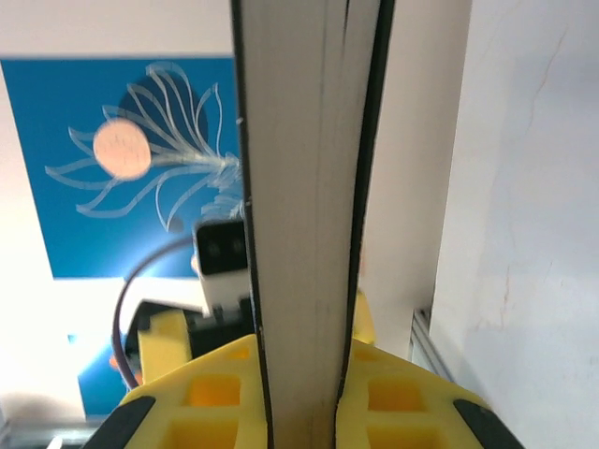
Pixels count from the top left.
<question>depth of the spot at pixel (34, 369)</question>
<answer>About 82.1 centimeters.</answer>
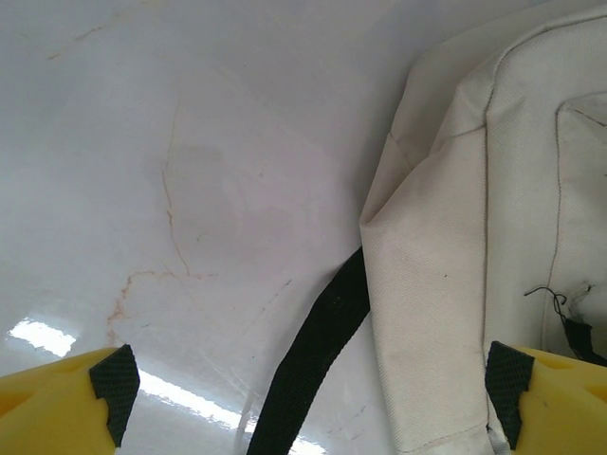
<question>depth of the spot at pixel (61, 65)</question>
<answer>About 14.7 centimeters.</answer>
